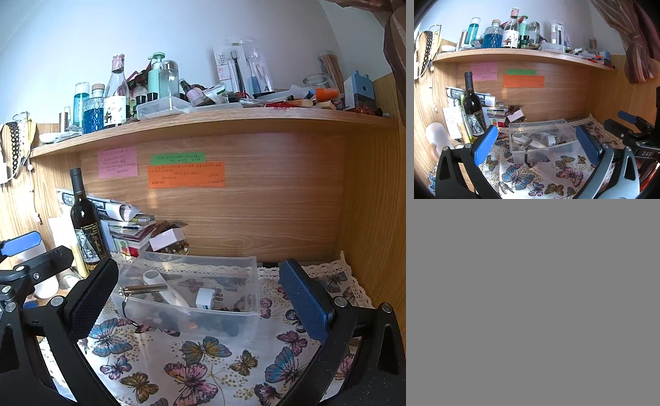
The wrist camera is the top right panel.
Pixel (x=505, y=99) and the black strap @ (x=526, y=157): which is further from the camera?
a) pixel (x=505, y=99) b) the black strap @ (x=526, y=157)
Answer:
a
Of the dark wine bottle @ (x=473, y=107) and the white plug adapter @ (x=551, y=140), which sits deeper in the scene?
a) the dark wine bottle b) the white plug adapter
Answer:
b
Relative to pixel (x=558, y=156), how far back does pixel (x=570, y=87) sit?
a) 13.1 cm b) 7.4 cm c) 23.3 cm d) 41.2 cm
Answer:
c
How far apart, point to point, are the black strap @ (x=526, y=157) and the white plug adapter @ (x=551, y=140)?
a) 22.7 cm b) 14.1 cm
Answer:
b
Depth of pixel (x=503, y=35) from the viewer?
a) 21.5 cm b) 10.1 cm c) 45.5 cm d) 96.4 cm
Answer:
a
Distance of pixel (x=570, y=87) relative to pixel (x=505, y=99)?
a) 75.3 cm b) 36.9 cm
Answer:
b
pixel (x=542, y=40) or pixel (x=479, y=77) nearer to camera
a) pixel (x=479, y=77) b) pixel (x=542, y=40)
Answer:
b
